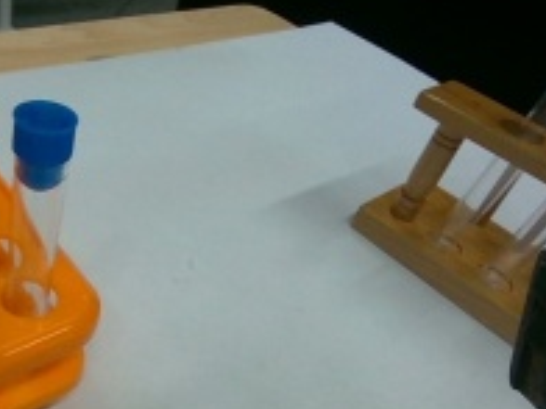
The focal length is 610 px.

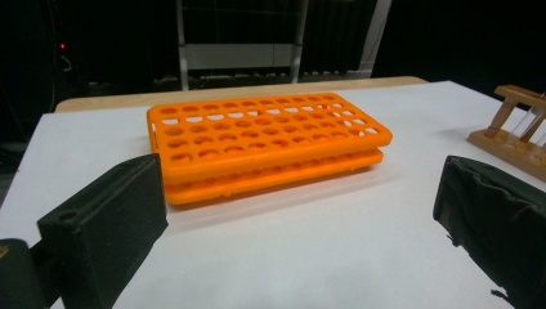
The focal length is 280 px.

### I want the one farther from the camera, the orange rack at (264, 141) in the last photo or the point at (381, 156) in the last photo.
The point at (381, 156) in the last photo.

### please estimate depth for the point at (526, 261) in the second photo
6 cm.

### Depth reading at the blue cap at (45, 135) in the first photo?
14 cm.

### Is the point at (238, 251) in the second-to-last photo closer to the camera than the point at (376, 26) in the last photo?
Yes.

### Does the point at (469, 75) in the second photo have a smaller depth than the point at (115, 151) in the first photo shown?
No.

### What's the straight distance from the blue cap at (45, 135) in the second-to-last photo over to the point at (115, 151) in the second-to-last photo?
20 cm.

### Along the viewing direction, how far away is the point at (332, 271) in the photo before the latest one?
32 cm.

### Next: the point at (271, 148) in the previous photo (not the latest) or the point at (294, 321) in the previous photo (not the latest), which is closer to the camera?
The point at (294, 321) in the previous photo (not the latest).

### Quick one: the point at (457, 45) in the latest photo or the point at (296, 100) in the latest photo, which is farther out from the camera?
The point at (457, 45) in the latest photo.

